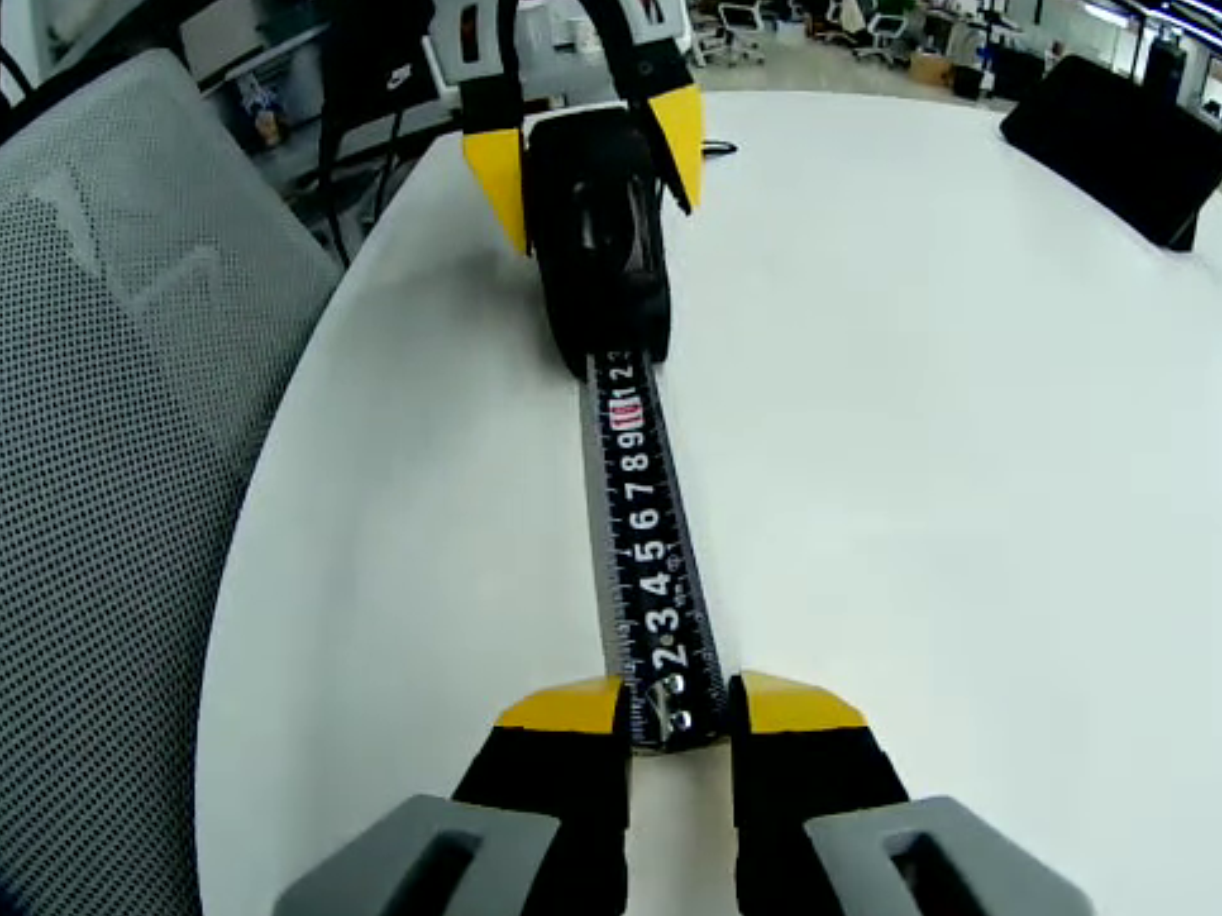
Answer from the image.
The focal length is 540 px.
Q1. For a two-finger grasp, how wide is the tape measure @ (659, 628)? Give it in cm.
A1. 2.4

